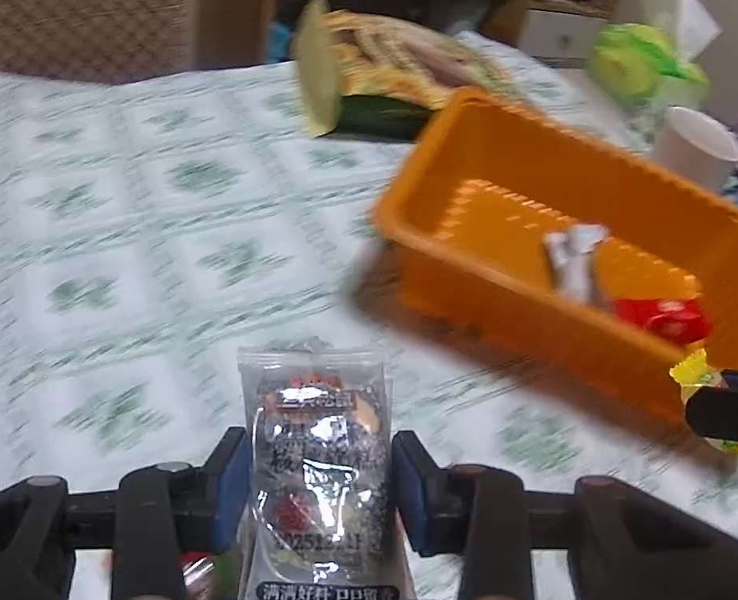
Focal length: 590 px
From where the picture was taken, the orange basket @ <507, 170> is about 45.6cm away.
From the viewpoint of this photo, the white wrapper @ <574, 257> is 38.5cm away.
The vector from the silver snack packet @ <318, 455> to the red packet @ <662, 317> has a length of 30.4cm.
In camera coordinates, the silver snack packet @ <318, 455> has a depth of 13.6cm.
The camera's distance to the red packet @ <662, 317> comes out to 35.8cm.
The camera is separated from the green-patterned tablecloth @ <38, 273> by 31.5cm.
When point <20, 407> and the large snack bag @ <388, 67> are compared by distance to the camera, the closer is point <20, 407>.
